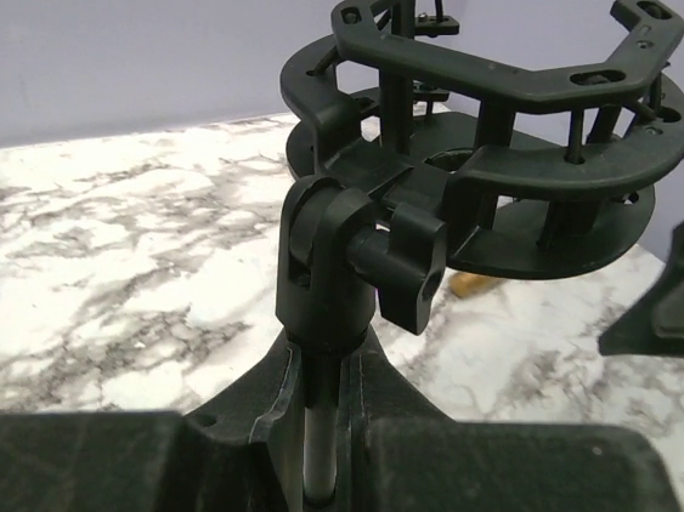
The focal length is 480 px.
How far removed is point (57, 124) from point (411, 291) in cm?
58.9

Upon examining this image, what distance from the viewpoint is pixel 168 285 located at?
431 mm

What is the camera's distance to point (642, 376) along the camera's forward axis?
0.473 m

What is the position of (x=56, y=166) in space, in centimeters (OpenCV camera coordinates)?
(-30.8, -9.6, 52.0)

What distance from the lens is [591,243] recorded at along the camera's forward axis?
113 mm

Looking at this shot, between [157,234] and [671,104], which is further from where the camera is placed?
[157,234]

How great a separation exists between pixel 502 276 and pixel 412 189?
2.9 cm

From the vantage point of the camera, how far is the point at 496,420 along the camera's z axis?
0.398 meters

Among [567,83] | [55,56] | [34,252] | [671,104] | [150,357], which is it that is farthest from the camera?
[55,56]

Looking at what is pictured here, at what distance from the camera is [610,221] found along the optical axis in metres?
0.117

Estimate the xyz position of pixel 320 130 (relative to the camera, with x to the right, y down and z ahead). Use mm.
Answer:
(-5, -30, 114)

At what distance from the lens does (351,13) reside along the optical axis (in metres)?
0.124

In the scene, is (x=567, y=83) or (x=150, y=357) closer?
(x=567, y=83)

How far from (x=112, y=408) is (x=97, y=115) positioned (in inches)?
14.94

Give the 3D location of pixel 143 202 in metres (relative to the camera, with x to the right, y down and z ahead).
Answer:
(-0.209, -0.057, 0.508)

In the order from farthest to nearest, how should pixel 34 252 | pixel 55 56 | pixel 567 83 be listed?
pixel 55 56 → pixel 34 252 → pixel 567 83

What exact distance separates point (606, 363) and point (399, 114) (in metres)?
0.463

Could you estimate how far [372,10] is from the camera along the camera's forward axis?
126 millimetres

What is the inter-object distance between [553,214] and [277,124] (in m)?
0.625

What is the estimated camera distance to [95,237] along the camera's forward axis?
1.498 feet

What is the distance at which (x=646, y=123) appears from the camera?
0.111 metres

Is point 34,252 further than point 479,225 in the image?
Yes
